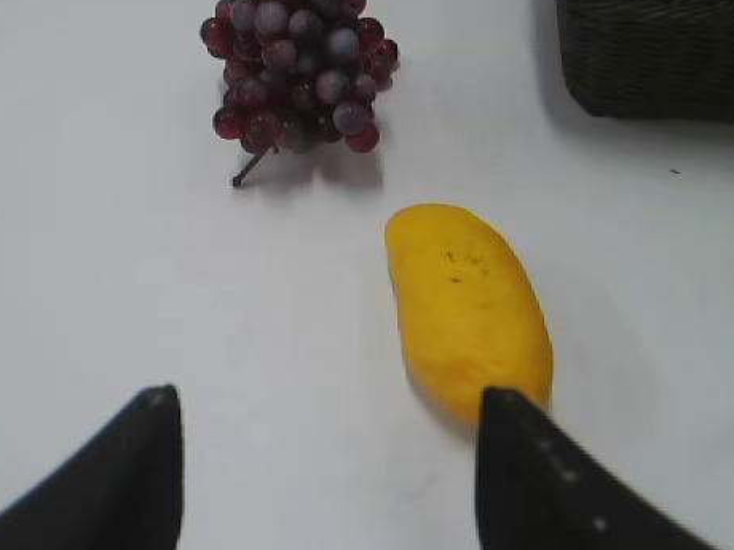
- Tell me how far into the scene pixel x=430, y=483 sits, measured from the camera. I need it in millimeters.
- 332 mm.
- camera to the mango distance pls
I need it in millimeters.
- 327 mm.
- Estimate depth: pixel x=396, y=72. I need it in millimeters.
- 476 mm.
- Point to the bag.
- No bag in this image.
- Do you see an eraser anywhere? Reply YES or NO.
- NO.
